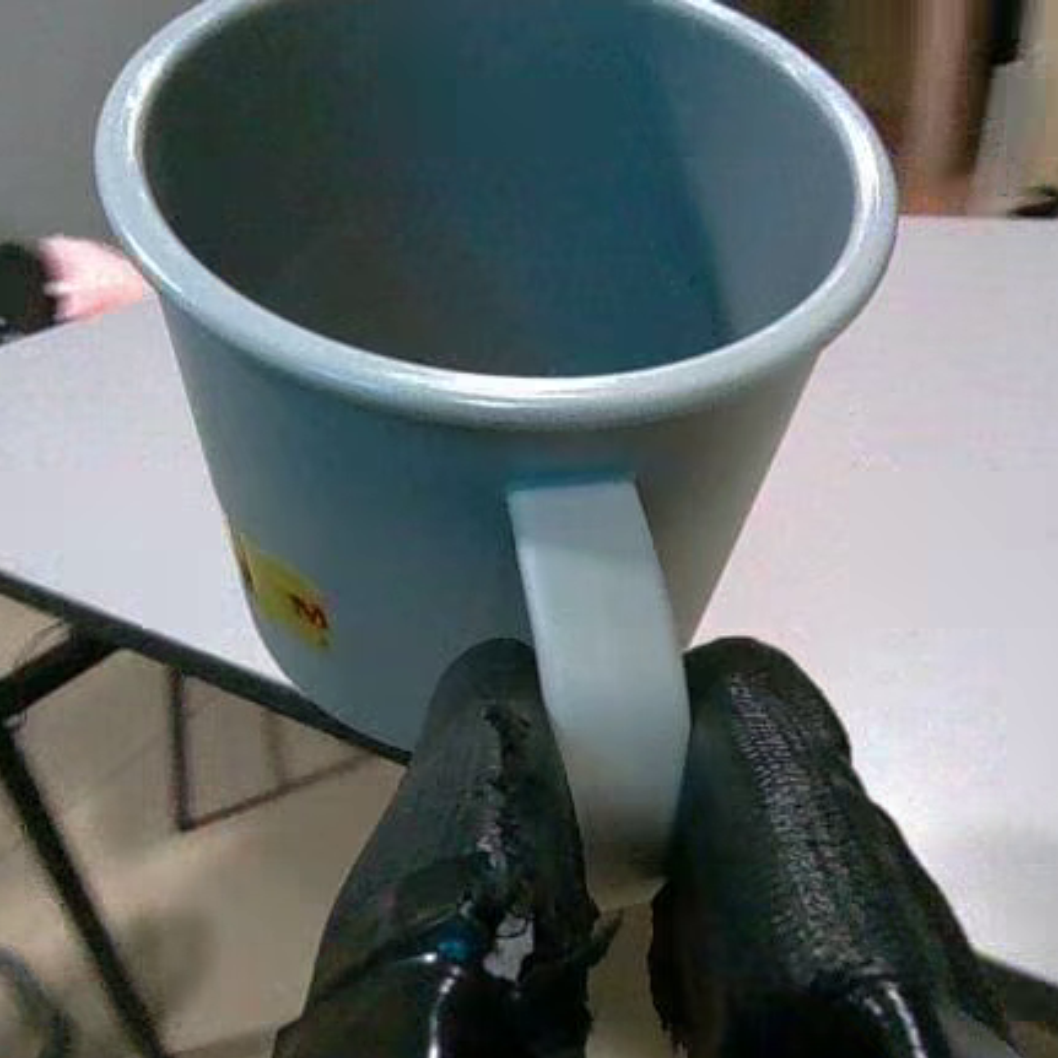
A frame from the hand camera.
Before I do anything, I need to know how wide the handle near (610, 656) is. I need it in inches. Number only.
0.4
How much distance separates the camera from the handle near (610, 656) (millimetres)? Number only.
76
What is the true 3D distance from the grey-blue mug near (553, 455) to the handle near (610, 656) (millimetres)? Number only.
19
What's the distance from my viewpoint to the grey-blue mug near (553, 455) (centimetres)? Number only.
8.5
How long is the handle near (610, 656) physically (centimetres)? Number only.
3.4
